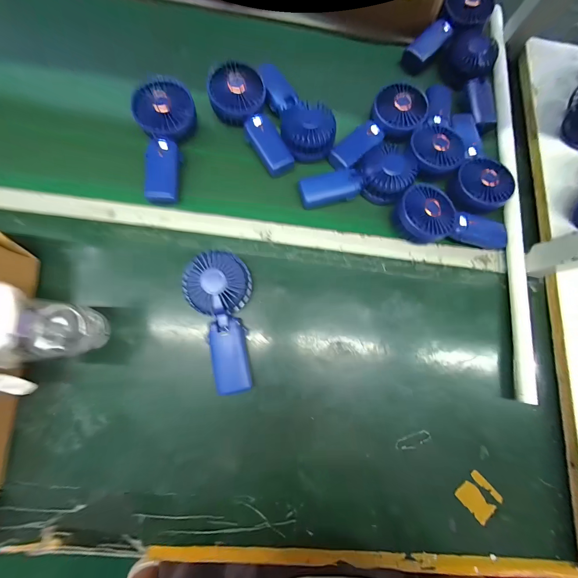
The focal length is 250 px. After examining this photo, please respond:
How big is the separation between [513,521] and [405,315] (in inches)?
11.81

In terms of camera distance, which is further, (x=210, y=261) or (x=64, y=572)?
(x=64, y=572)

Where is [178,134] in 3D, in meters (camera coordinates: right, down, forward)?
(-0.164, -0.229, 0.369)

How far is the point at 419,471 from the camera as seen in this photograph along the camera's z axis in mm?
335

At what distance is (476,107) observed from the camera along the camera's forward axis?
0.44 metres

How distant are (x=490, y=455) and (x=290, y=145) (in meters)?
0.53

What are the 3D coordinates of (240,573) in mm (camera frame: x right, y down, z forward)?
(-63, 365, 320)

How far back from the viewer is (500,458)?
1.140 ft

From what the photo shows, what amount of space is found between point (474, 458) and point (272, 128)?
1.840 feet

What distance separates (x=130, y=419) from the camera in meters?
0.32

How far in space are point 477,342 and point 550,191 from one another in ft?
0.97

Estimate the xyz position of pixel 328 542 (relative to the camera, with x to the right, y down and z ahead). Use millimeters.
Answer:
(50, 322, 316)

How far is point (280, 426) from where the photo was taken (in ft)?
1.10

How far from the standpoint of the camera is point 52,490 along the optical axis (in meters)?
0.29

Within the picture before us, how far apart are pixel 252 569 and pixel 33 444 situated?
1.030ft

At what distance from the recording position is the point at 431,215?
36.2cm

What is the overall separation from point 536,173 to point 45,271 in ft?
2.53

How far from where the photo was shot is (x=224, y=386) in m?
0.31

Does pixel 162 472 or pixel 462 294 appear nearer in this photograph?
pixel 162 472

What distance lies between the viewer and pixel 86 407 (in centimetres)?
31.7

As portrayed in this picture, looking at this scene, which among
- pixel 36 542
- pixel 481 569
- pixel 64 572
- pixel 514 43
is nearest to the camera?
pixel 36 542

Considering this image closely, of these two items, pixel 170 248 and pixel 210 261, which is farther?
pixel 170 248

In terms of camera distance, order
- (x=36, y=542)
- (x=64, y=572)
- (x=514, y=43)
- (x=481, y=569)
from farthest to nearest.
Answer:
(x=64, y=572)
(x=514, y=43)
(x=481, y=569)
(x=36, y=542)
